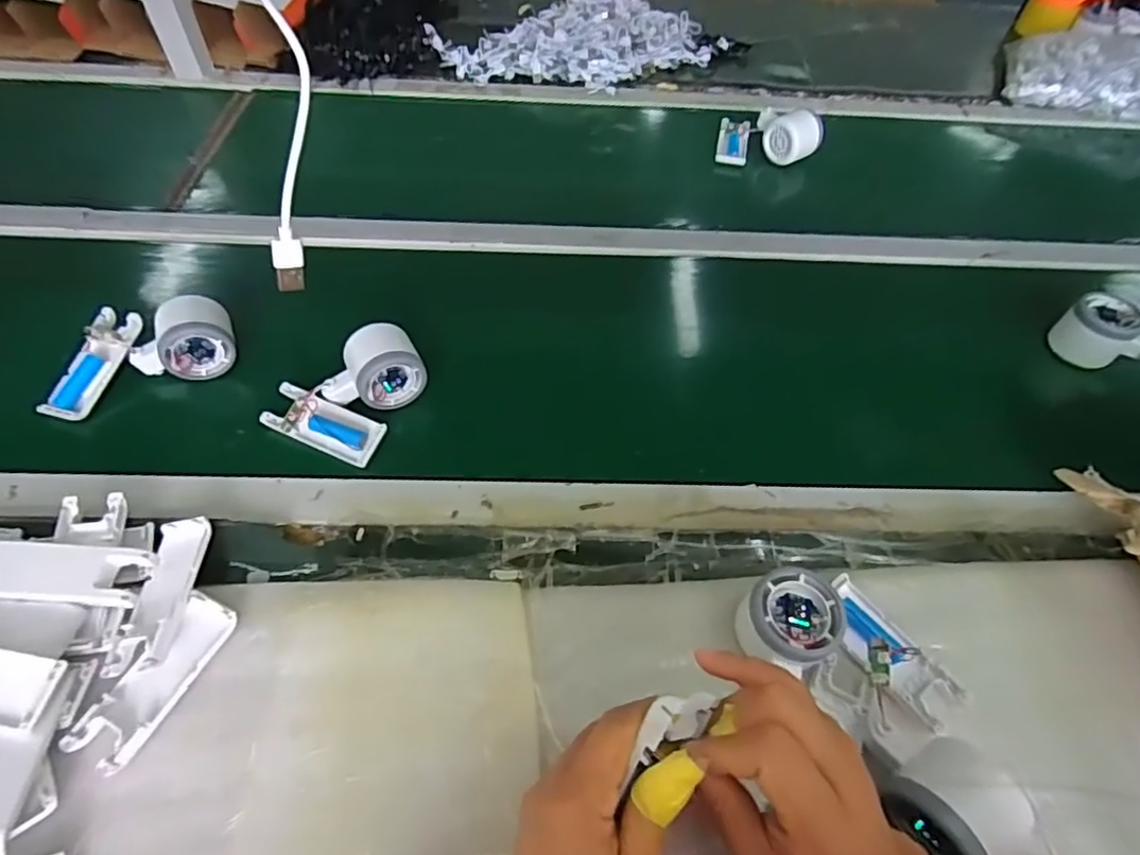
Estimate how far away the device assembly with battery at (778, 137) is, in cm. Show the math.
Edges: (717, 137), (823, 137)
Real span: about 14.0 cm
Span in the image = 823 - 717 = 106 px
Focal length: about 620 px
Distance from the camera = focal length * real span / span in the image = 620 * 14.0 / 106 = 81.9 cm
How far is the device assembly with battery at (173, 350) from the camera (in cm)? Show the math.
Edges: (36, 409), (236, 345)
Real span: about 18.4 cm
Span in the image = sqrt((236 - 36)^2 + (409 - 345)^2) = 210 px
Distance from the camera = focal length * real span / span in the image = 620 * 18.4 / 210 = 54.3 cm
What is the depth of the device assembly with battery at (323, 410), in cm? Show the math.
Edges: (398, 325), (308, 445)
Real span: about 12.8 cm
Span in the image = sqrt((398 - 308)^2 + (445 - 325)^2) = 150 px
Distance from the camera = focal length * real span / span in the image = 620 * 12.8 / 150 = 52.9 cm
